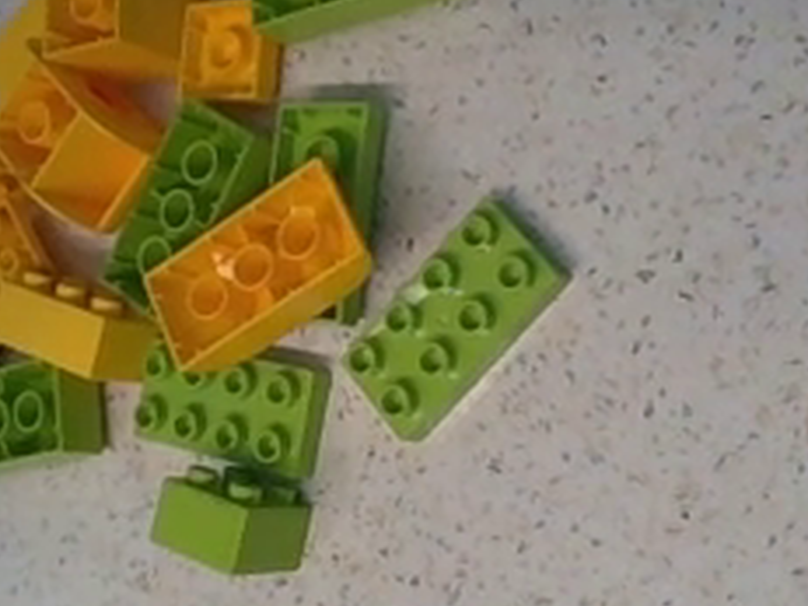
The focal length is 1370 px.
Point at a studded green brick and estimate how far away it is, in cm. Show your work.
Position in the image: (26, 411)
Edge pixels: (5, 370), (21, 463)
Span in pixels = sqrt((21 - 5)^2 + (463 - 370)^2) = 94 px
True span ≈ 3.1 cm
Depth = focal length * true span / span in pixels = 1370 * 3.1 / 94 = 45.2 cm
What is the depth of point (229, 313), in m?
0.381
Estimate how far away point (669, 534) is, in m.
0.339
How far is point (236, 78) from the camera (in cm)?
42.3
